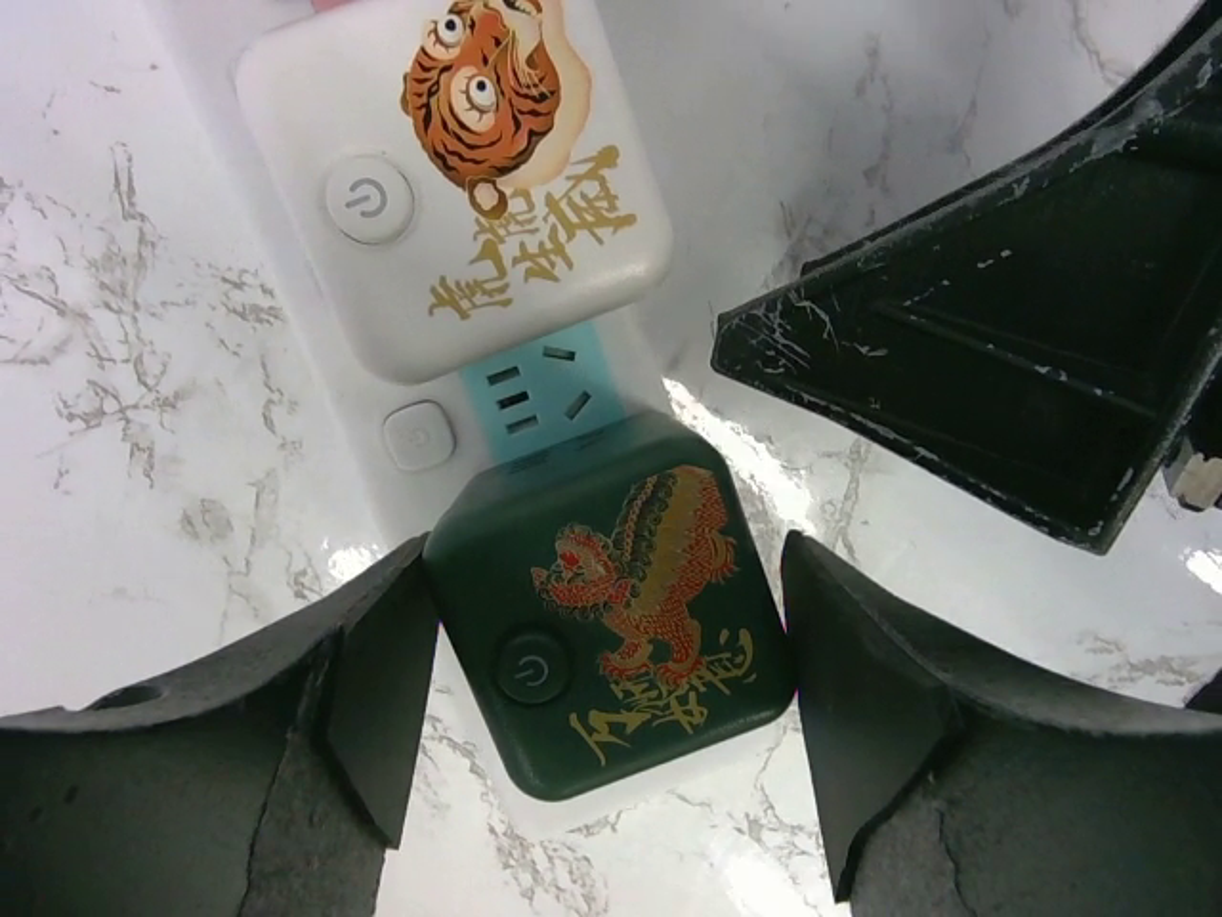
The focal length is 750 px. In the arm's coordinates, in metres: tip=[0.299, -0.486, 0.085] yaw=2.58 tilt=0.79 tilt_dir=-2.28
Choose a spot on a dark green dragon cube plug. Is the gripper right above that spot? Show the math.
Dark green dragon cube plug: pixel (596, 574)
Where the gripper would land: (613, 555)
Gap right in the picture ≈ -0.006 m
Gap up in the picture ≈ 0.001 m
Picture right, in the arm's axes = (cos(yaw), sin(yaw)) = (cos(2.58), sin(2.58)) = (-0.846, 0.533)
Picture up, in the arm's axes = (-sin(yaw), cos(yaw)) = (-0.533, -0.846)
Move = gap right * picture right + gap up * picture up = -0.006 * (-0.846, 0.533) + 0.001 * (-0.533, -0.846) = (0.005, -0.004) m
Target = tip + move = (0.299, -0.486) + (0.005, -0.004) = (0.304, -0.490) m
Distance to move = sqrt(0.005^2 + (-0.004)^2) = 0.006 m
Lined up (within 0.02 m)? 0.006 < 0.02, so yes
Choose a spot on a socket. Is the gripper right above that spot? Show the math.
Socket: pixel (545, 392)
Where the gripper would land: (613, 555)
Gap right in the picture ≈ -0.012 m
Gap up in the picture ≈ 0.033 m
Picture right, in the arm's axes = (cos(yaw), sin(yaw)) = (cos(2.58), sin(2.58)) = (-0.846, 0.533)
Picture up, in the arm's axes = (-sin(yaw), cos(yaw)) = (-0.533, -0.846)
Move = gap right * picture right + gap up * picture up = -0.012 * (-0.846, 0.533) + 0.033 * (-0.533, -0.846) = (-0.007, -0.034) m
Target = tip + move = (0.299, -0.486) + (-0.007, -0.034) = (0.292, -0.520) m
Distance to move = sqrt((-0.007)^2 + (-0.034)^2) = 0.035 m
Lined up (within 0.02 m)? 0.035 >= 0.02, so no
